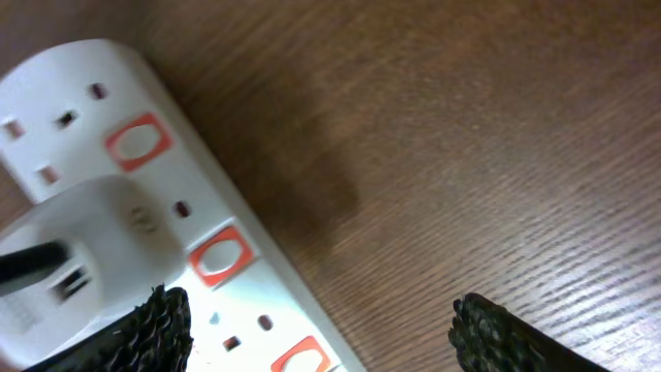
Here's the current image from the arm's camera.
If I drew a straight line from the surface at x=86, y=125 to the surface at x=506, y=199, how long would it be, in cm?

About 17.2 cm

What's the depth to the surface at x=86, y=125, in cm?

About 13.2 cm

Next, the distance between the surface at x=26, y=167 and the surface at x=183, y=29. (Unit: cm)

About 8.8 cm

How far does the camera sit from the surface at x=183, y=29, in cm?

About 14.9 cm

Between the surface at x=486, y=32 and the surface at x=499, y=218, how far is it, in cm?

About 7.5 cm

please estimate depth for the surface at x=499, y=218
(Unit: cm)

About 13.9 cm

